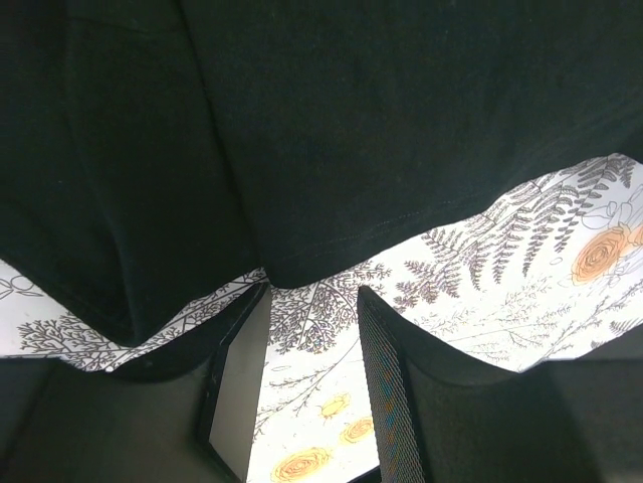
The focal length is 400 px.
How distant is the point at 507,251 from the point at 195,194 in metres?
0.15

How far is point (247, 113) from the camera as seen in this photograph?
0.10 meters

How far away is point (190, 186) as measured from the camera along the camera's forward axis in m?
0.11

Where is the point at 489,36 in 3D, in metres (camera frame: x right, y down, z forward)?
(0.051, -0.060, 0.112)

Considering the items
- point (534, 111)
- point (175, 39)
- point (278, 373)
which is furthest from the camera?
point (278, 373)

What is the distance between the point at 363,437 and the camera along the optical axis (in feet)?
0.81

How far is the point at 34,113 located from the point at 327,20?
0.224 ft

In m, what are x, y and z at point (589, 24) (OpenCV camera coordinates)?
(0.085, -0.068, 0.120)

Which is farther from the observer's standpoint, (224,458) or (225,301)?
(225,301)

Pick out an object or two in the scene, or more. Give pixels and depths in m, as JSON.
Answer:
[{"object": "black hem", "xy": [347, 242], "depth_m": 0.137}]

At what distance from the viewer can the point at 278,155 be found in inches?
4.24

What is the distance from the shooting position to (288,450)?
224mm

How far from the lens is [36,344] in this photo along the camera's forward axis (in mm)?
130

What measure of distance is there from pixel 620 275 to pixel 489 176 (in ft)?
0.57

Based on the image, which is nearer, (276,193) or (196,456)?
(196,456)

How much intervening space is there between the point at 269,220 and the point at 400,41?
0.06m

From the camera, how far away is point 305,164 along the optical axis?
0.367ft

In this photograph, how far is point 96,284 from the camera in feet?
0.37
